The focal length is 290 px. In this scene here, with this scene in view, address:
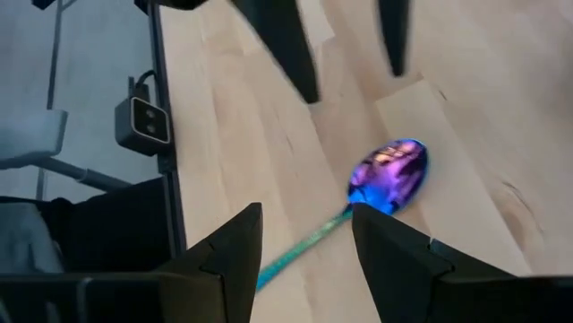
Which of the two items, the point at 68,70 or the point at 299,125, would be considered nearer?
the point at 299,125

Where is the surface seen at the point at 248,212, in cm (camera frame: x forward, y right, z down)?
(9.5, -1.2, 1.6)

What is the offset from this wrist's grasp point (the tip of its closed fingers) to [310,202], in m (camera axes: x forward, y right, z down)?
(0.122, 0.010, 0.013)

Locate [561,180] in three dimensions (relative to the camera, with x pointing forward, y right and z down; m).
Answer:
(0.171, 0.165, 0.011)

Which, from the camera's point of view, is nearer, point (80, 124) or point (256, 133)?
point (256, 133)

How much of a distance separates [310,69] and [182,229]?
21.0 centimetres

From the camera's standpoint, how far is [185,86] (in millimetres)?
333

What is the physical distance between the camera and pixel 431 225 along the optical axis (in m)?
0.192

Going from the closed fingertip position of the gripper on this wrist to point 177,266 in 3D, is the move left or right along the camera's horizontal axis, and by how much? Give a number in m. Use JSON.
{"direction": "left", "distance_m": 0.033}

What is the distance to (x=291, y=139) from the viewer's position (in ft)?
0.835

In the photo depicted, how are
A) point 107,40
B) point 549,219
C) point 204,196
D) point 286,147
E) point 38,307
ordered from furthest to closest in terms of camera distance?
1. point 107,40
2. point 204,196
3. point 286,147
4. point 549,219
5. point 38,307

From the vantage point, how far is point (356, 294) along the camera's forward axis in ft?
0.649

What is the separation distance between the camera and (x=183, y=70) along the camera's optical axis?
0.343m

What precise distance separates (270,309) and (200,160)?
154 millimetres

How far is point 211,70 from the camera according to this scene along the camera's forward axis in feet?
1.059

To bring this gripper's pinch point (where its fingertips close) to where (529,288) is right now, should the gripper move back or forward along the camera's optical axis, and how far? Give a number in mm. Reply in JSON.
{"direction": "back", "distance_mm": 69}

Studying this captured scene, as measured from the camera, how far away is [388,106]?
0.228 m

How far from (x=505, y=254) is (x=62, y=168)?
147.9 centimetres

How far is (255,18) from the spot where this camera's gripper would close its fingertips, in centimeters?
8.1

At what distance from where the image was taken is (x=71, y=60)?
2.097 meters

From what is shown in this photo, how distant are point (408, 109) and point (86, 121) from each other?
6.751 ft

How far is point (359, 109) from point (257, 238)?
0.176 m

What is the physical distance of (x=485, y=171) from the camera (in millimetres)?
188

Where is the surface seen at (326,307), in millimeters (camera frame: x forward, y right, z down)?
(204, 30, 101)

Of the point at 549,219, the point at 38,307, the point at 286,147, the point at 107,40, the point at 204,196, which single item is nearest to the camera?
the point at 38,307

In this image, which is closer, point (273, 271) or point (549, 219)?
point (549, 219)

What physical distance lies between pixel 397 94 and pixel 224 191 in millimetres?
170
